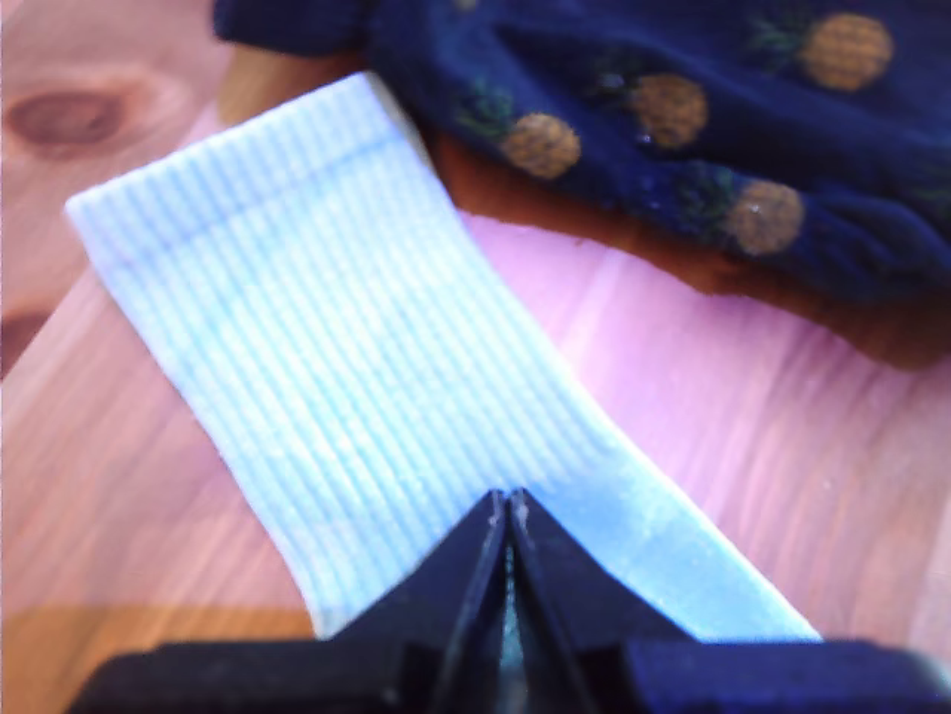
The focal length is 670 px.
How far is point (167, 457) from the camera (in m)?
0.129
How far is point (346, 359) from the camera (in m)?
0.136
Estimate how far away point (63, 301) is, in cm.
13.3
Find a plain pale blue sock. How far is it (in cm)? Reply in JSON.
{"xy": [357, 371], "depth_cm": 13.5}
